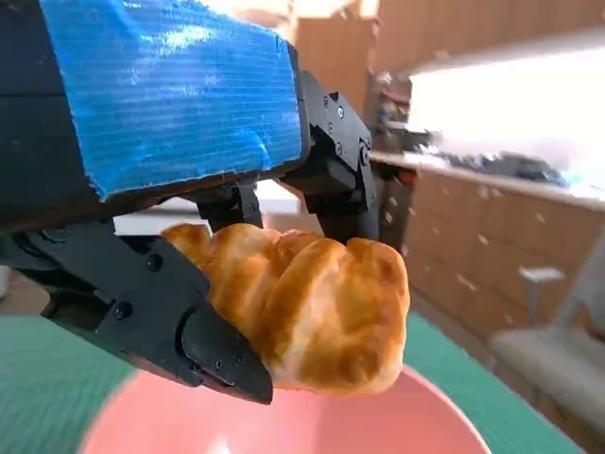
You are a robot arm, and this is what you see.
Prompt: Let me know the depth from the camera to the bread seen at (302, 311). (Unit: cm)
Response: 12.1

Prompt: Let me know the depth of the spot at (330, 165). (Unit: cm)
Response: 13.1

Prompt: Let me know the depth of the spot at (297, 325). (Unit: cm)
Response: 11.9

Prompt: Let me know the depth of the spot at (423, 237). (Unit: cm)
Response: 232.3

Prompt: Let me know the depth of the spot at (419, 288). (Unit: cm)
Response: 232.1

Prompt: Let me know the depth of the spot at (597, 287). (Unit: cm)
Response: 116.6

